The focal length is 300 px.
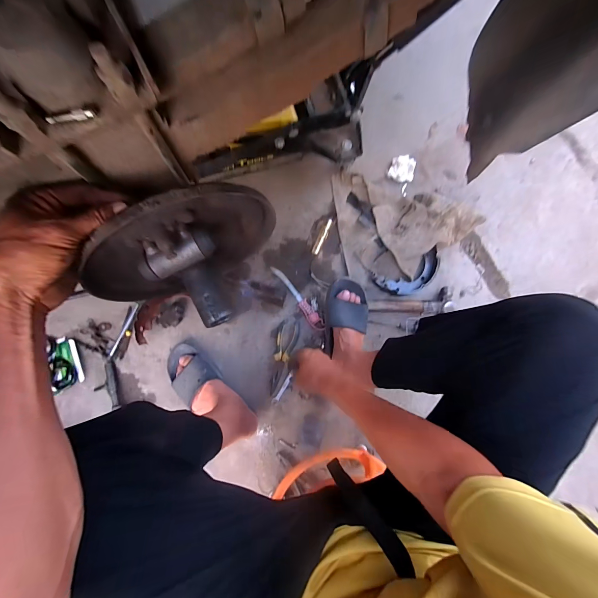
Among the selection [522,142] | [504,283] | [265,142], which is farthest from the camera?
[504,283]

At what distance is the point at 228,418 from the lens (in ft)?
2.07

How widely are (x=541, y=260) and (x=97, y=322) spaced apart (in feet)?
4.08

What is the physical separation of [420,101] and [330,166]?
1.156ft

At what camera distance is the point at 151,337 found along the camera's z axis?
72.9 cm

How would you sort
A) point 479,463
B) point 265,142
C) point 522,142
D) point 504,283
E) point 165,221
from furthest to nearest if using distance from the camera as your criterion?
point 504,283 → point 265,142 → point 522,142 → point 479,463 → point 165,221

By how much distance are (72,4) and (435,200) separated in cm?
77.9

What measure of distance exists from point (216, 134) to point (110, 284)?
20.9 cm

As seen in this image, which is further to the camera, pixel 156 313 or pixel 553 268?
pixel 553 268

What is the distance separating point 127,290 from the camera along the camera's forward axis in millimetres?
374

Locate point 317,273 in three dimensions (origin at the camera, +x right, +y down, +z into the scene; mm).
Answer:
(49, -68, 801)

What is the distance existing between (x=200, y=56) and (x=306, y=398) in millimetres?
694

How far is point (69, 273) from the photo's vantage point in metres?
0.28

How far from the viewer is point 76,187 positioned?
27.6cm

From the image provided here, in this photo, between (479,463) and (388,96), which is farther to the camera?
(388,96)

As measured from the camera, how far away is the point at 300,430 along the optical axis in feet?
2.45

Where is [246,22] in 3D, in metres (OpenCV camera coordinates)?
(-0.041, -0.214, 0.230)

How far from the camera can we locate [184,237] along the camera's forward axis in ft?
0.97

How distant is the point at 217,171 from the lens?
738 mm

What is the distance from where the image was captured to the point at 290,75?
0.30m

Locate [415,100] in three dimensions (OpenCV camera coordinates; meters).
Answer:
(0.345, -0.589, 0.877)

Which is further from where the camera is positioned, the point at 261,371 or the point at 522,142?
the point at 261,371

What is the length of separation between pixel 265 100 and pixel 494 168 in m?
0.85
